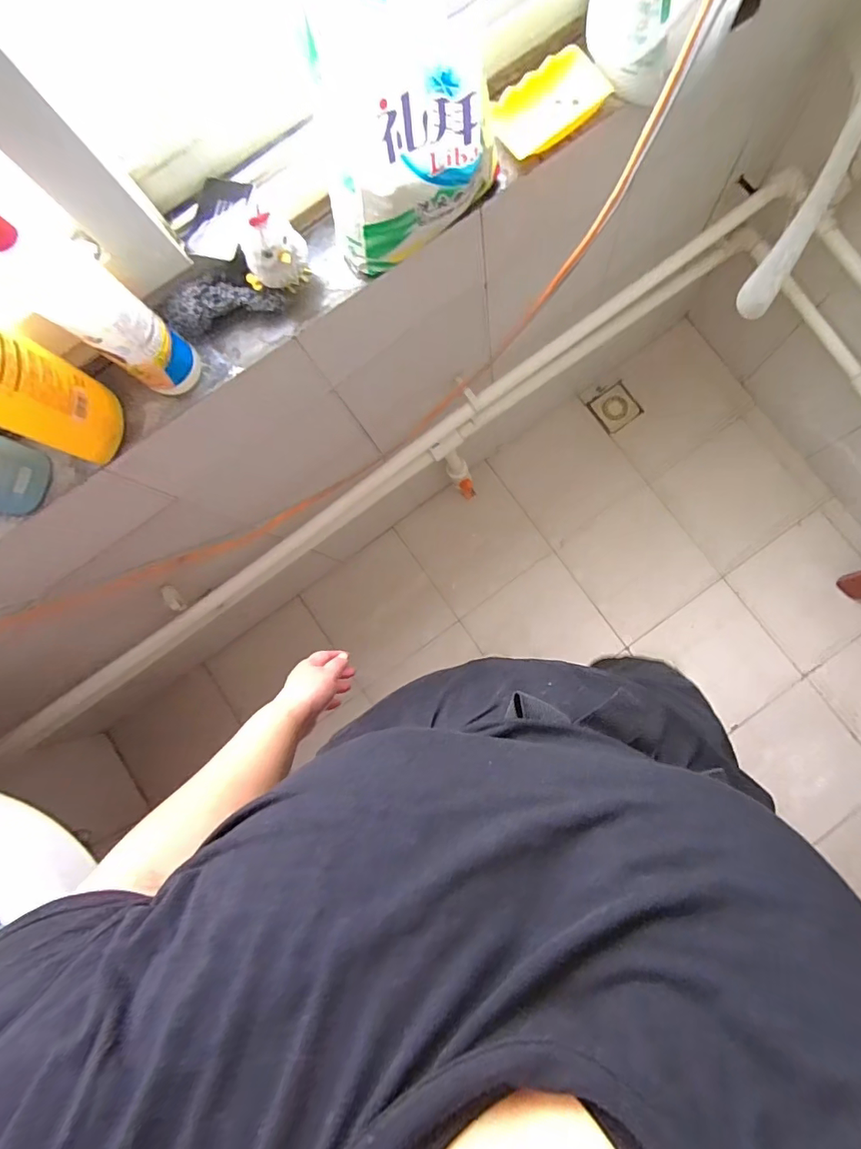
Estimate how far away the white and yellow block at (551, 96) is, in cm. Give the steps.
Endpoints: (498, 142), (596, 66)
Physical size ≈ 13.7 cm
Apparent size = sqrt((596 - 498)^2 + (142 - 66)^2) = 124 px
Focal length ≈ 500 px
Depth = focal length * physical size / apparent size = 500 * 13.7 / 124 = 55.2 cm
